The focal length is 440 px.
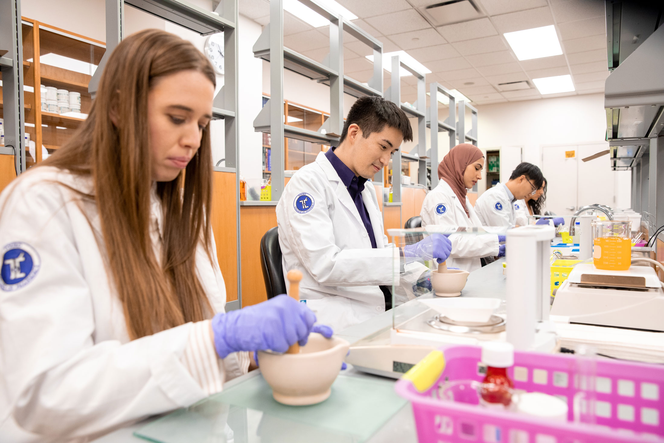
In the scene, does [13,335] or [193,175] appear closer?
[13,335]

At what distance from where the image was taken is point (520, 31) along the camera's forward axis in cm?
494

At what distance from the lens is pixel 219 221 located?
2477mm

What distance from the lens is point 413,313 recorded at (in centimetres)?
89

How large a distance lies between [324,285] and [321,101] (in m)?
5.51

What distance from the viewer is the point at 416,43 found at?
5.23 m

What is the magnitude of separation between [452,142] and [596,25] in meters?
2.05

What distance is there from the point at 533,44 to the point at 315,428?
229 inches

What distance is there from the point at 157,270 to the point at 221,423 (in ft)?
1.05

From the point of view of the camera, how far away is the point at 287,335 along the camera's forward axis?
0.64 m

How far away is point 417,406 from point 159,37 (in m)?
0.74

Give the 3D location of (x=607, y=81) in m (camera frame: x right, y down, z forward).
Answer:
(0.66, -0.34, 1.06)

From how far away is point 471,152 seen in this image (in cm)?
309

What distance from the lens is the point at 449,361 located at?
54 cm

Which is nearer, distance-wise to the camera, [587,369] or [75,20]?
[587,369]

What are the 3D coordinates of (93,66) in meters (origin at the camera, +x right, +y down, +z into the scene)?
(-1.84, -1.19, 3.41)

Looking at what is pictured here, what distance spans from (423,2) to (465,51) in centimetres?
153

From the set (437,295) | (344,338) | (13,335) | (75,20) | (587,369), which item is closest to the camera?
(587,369)

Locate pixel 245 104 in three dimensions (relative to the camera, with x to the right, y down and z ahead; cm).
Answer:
(-92, -124, 467)

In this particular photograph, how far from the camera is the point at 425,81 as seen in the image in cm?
627

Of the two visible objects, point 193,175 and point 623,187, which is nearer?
point 193,175

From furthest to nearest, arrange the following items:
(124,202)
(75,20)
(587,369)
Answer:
(75,20) > (124,202) > (587,369)

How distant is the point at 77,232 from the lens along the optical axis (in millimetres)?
728
